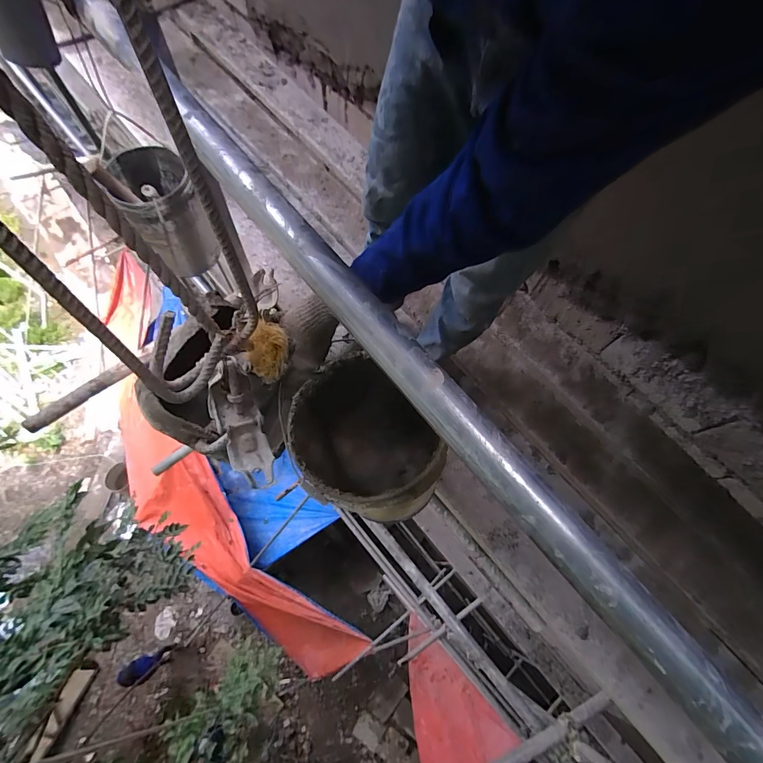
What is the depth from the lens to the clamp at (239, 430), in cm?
42.5
